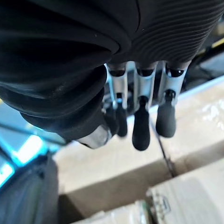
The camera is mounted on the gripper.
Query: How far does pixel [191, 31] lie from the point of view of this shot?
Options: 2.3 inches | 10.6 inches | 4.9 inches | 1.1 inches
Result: 2.3 inches
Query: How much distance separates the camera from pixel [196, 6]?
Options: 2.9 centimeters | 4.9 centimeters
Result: 4.9 centimeters
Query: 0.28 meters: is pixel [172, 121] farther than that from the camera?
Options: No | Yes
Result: No
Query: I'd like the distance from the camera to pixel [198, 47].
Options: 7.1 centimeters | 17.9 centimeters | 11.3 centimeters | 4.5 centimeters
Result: 7.1 centimeters
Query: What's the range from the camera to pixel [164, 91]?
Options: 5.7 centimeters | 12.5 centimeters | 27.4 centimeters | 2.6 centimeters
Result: 12.5 centimeters
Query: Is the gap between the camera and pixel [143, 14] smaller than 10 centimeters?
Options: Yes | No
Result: Yes
